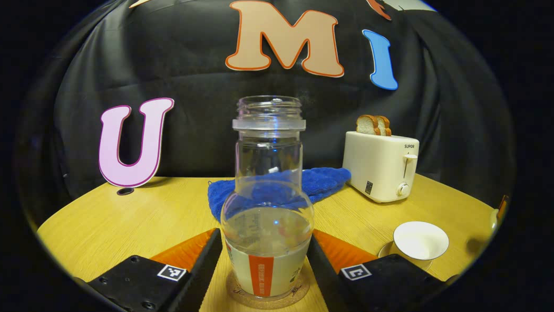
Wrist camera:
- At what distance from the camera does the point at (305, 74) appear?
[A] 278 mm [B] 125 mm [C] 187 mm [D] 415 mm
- D
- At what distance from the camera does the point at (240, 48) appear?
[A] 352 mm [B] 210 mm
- A
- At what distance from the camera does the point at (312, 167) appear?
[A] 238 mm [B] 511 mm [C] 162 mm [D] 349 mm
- B
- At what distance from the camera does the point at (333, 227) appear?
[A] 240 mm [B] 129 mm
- A
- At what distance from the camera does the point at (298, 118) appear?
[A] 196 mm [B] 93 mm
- B
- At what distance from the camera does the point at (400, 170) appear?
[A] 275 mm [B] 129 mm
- A
